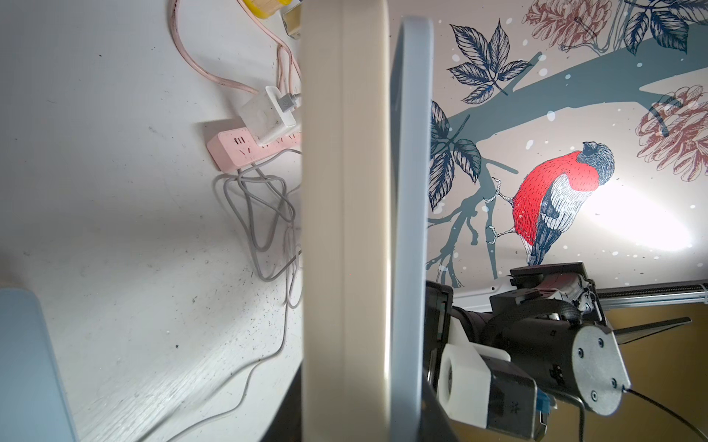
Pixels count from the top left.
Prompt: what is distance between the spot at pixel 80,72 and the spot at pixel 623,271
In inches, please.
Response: 44.8 in

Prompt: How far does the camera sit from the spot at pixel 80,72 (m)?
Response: 0.212 m

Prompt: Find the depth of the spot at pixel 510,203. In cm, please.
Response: 73.7 cm

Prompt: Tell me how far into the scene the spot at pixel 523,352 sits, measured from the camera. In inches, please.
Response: 8.4 in

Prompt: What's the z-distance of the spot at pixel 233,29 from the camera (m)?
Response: 0.403 m

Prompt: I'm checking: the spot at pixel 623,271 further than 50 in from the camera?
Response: no

